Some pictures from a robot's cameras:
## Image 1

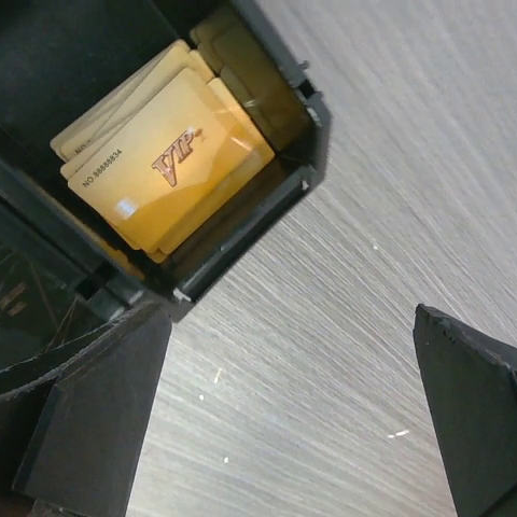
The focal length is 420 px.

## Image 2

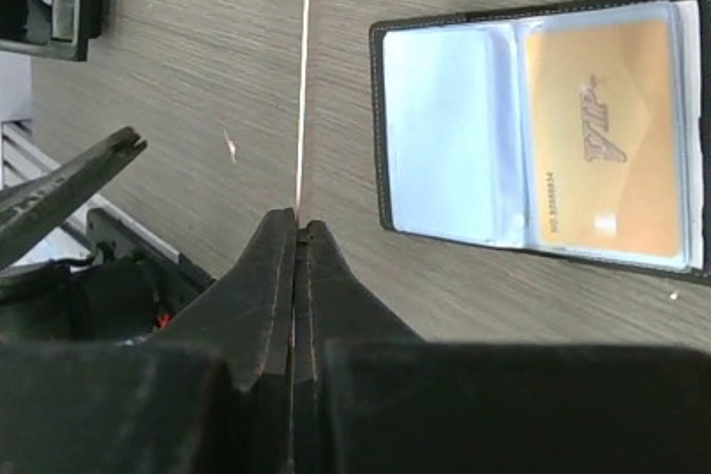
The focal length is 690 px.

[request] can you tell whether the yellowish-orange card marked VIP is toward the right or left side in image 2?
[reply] right
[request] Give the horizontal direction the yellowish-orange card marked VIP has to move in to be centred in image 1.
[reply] right
